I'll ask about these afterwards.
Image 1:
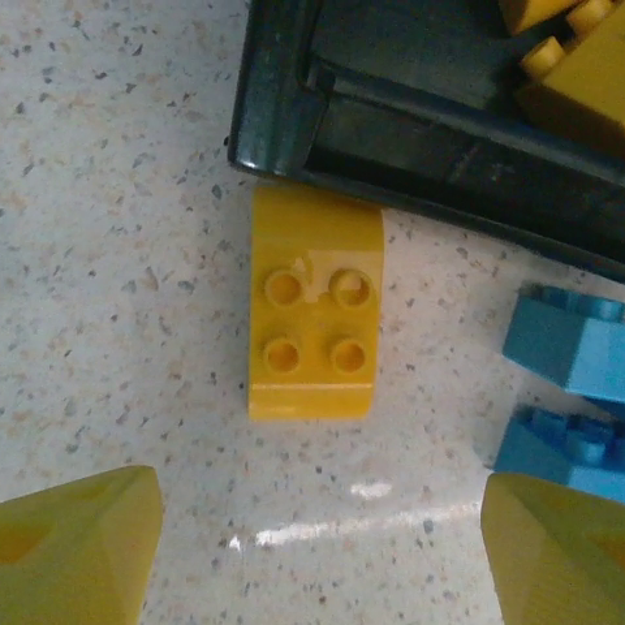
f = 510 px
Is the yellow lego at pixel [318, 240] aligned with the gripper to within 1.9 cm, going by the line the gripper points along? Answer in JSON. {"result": false}
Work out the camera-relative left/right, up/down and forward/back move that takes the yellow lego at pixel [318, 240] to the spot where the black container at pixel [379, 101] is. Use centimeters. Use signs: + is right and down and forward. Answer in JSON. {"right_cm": 1.1, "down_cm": -2.0, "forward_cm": -3.0}
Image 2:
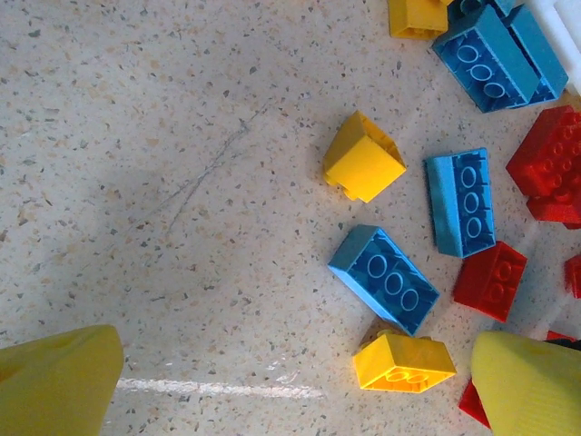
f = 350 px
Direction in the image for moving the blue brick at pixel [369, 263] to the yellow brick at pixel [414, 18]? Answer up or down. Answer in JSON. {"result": "up"}
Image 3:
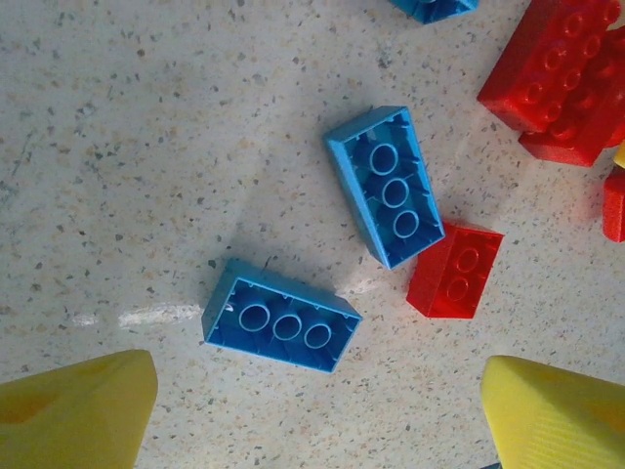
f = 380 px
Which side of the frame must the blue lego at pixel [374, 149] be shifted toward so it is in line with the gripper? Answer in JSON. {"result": "left"}
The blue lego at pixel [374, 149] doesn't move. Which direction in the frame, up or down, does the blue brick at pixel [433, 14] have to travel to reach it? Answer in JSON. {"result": "down"}
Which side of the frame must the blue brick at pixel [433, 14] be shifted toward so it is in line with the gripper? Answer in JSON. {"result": "left"}
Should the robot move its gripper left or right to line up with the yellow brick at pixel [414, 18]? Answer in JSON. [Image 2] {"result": "right"}
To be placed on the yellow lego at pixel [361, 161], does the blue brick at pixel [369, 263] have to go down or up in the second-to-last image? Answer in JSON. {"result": "up"}
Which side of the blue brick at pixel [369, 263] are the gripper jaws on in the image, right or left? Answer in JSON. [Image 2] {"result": "left"}
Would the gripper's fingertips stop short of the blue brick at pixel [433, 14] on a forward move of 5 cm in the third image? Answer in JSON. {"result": true}
